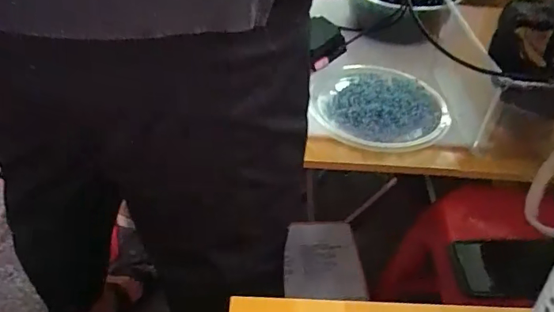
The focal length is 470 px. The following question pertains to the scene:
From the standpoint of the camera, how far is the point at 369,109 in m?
0.735

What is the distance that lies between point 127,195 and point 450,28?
73.4 cm

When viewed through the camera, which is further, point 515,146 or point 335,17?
point 335,17

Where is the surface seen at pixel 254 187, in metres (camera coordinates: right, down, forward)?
(-0.021, 0.029, 0.433)

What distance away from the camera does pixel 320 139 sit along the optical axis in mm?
714

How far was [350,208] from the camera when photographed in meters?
1.033

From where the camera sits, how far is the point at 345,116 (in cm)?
73.4

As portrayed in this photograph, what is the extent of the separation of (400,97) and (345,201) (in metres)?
0.333

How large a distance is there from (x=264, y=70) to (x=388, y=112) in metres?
0.427

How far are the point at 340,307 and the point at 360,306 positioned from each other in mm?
19

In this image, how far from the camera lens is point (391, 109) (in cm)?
74.1

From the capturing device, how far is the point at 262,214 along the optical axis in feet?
1.545

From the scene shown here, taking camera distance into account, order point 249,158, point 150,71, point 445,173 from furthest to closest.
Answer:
point 445,173 > point 249,158 > point 150,71

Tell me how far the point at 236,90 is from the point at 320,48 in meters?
0.541

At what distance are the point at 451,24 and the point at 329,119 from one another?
1.243 ft

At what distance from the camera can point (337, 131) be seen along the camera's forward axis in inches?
28.10

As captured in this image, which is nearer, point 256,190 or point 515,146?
point 256,190

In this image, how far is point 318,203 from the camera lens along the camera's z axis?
103.9 centimetres

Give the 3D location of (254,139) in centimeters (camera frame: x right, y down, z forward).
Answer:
(-1.9, -1.3, 39.0)

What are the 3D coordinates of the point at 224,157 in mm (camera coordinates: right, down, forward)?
(-42, 1, 380)

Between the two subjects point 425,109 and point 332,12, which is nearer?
point 425,109

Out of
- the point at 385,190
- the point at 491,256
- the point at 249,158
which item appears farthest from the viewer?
the point at 385,190

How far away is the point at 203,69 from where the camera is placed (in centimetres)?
29.1
